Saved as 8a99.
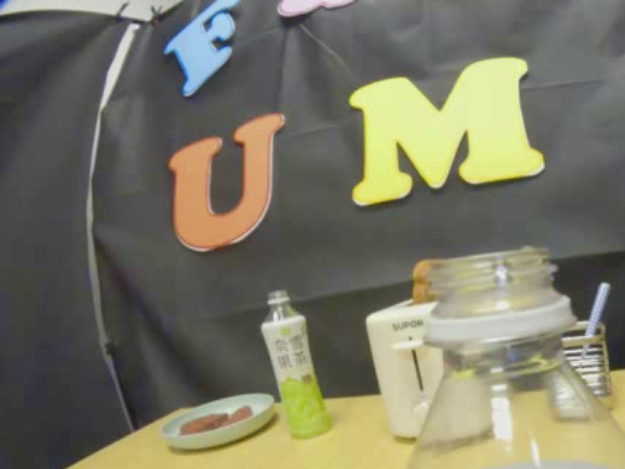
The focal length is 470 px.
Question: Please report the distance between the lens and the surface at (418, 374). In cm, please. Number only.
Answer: 46.0

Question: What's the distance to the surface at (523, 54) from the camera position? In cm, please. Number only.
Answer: 79.6

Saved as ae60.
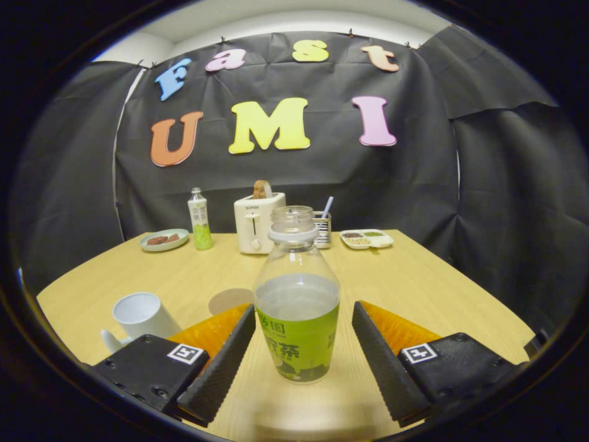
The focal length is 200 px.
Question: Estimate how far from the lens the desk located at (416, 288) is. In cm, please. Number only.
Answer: 30.8

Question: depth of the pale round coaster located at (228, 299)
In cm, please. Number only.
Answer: 31.6

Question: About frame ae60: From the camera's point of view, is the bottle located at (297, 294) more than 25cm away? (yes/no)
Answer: No

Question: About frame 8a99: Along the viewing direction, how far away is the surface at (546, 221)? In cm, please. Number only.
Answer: 69.7

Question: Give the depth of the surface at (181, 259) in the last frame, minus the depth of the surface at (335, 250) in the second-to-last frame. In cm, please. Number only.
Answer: -36.6

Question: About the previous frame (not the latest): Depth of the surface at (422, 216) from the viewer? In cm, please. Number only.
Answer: 80.3

